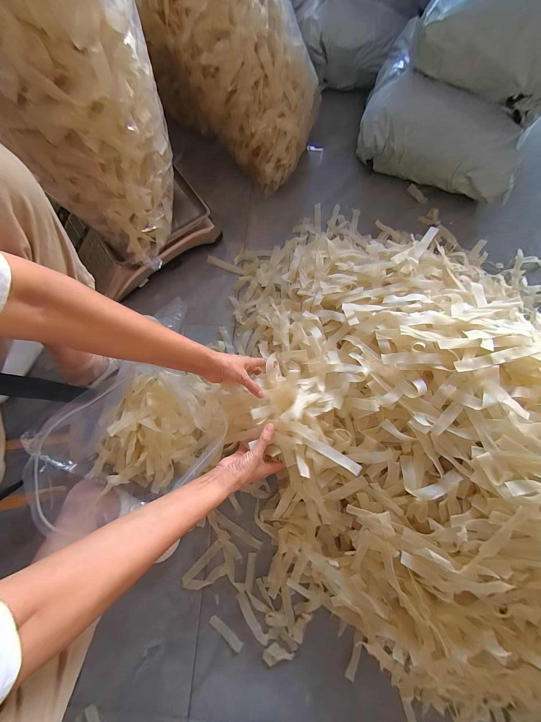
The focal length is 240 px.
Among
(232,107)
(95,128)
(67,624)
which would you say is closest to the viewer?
(67,624)

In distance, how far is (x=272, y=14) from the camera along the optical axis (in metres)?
0.438

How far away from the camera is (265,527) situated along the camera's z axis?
0.502 metres

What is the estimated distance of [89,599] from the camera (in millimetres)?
237

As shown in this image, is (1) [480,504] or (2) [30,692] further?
(1) [480,504]

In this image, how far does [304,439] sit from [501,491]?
27.6 cm

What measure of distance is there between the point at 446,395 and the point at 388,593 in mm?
354

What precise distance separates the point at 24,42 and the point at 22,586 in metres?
0.543

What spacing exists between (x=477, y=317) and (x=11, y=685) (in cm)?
65.5

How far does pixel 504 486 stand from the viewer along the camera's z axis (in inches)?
13.25

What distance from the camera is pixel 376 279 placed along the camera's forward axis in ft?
1.631

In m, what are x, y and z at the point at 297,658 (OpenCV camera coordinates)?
(0.054, 0.593, 0.483)

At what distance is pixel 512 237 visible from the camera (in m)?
0.618

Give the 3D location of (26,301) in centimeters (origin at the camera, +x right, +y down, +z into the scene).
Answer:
(-24.2, -5.9, 24.1)

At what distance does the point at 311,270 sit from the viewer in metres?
0.562

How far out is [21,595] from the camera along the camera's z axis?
0.717 feet

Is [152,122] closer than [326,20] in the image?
Yes

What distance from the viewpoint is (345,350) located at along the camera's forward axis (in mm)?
473

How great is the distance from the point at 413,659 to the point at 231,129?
109.8cm

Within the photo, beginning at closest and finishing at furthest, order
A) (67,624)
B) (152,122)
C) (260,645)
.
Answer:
1. (67,624)
2. (152,122)
3. (260,645)

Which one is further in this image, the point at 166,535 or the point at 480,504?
the point at 480,504

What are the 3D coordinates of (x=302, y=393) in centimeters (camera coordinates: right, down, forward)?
(5.7, 5.7, 43.4)

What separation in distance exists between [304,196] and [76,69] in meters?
0.550
